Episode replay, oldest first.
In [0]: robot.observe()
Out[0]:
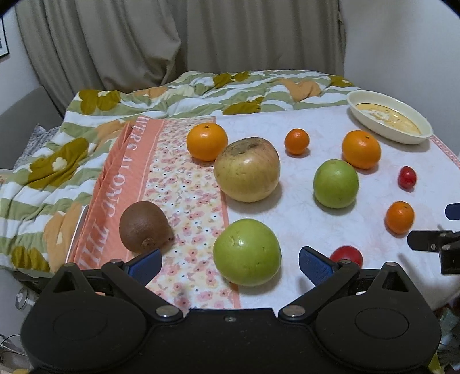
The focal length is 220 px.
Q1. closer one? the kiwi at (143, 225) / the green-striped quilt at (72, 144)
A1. The kiwi

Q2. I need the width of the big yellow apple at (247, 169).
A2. Roughly 69 mm

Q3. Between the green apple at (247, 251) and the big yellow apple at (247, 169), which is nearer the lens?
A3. The green apple

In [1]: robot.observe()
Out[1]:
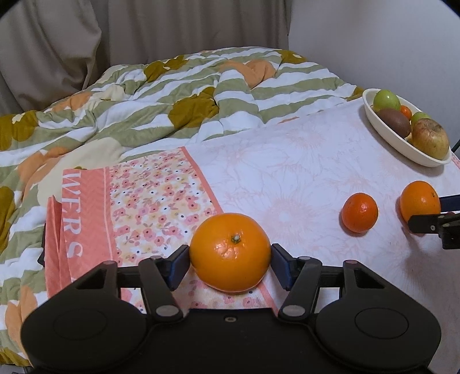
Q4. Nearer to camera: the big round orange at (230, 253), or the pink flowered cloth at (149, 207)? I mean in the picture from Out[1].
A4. The big round orange

